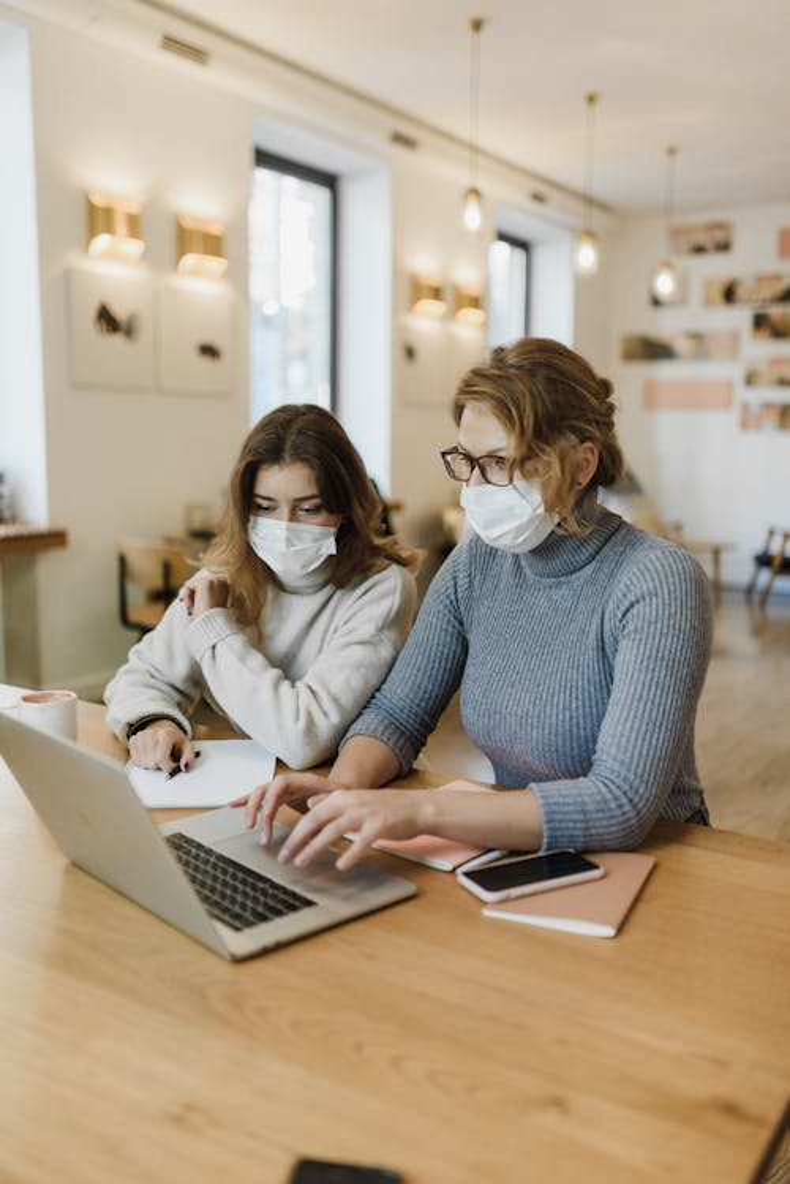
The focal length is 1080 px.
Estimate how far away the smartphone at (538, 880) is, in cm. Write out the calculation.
Edges: (464, 888), (595, 861)
True size across the view ≈ 14.7 cm
Size in the image = √((595 − 464)² + (888 − 861)²) = 134 px
Depth = focal length × true size / size in the image = 1080 × 14.7 / 134 = 118.5 cm
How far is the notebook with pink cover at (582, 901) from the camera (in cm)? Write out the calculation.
Edges: (508, 922), (653, 857)
True size across the view ≈ 16.6 cm
Size in the image = √((653 − 508)² + (922 − 857)²) = 159 px
Depth = focal length × true size / size in the image = 1080 × 16.6 / 159 = 112.8 cm
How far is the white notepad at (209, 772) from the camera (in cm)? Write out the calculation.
Edges: (130, 781), (276, 767)
True size across the view ≈ 20.9 cm
Size in the image = √((276 − 130)² + (781 − 767)²) = 147 px
Depth = focal length × true size / size in the image = 1080 × 20.9 / 147 = 153.6 cm
